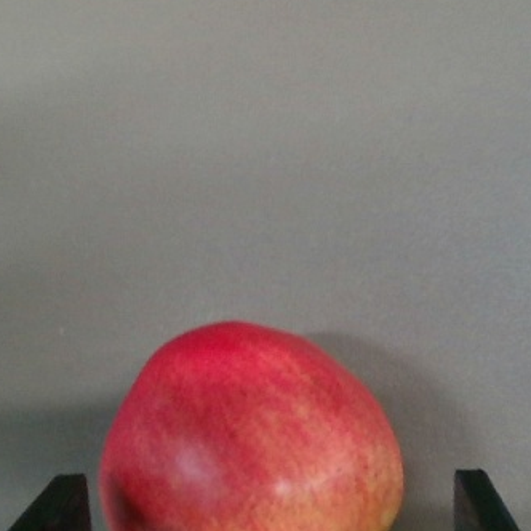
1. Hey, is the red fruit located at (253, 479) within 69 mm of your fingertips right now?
yes
